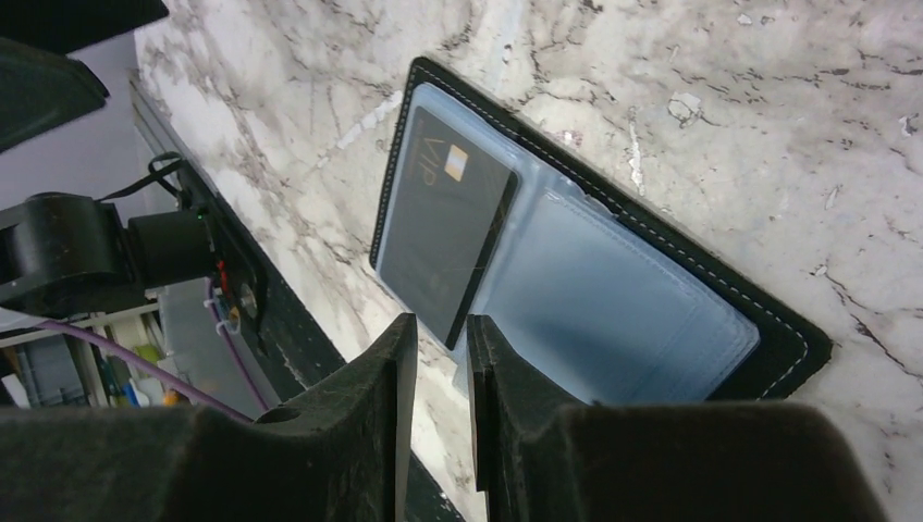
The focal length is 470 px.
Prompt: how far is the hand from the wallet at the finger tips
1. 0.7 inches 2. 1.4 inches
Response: 2.

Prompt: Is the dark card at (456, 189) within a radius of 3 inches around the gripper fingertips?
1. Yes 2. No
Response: 1.

